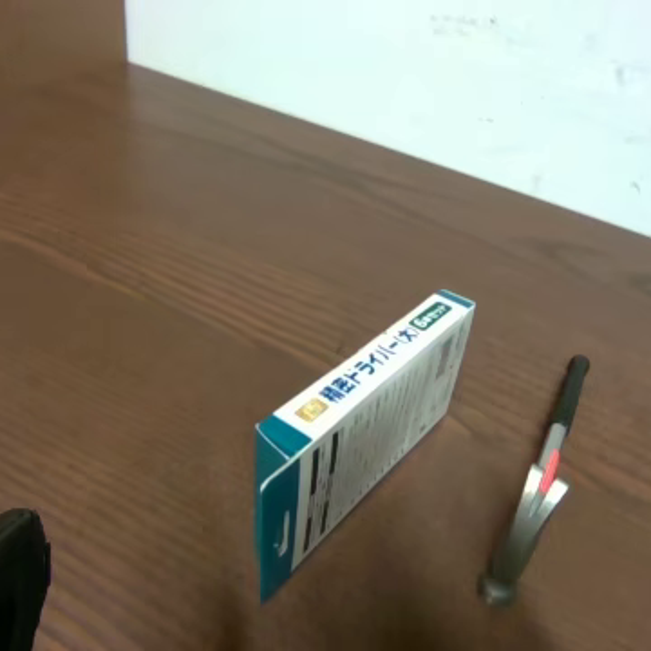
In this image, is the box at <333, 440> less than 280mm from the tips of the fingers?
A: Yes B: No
A: Yes
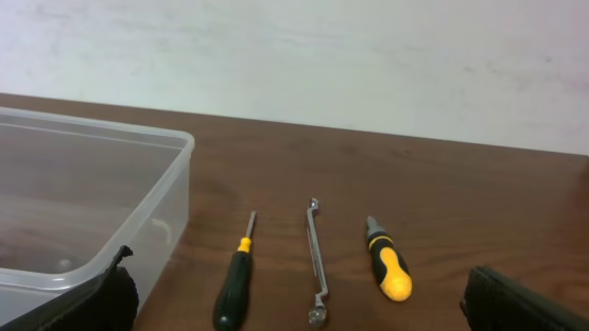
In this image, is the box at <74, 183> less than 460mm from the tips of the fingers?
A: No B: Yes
B: Yes
